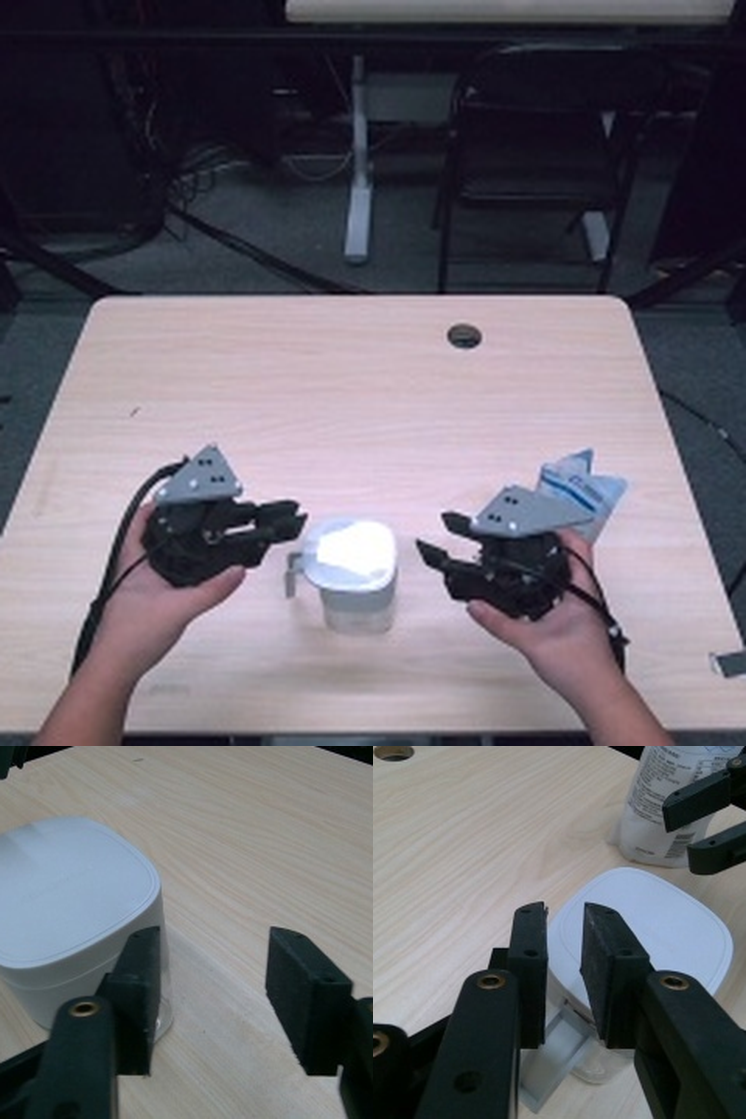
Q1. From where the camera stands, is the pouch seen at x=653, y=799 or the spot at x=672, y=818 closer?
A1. spot at x=672, y=818

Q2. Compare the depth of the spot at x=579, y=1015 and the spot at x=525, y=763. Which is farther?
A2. spot at x=525, y=763

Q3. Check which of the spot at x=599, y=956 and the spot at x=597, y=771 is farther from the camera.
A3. spot at x=597, y=771

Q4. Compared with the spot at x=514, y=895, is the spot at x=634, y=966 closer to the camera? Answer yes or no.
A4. Yes.

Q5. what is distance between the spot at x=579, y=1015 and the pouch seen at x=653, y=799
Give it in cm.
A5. 23.6

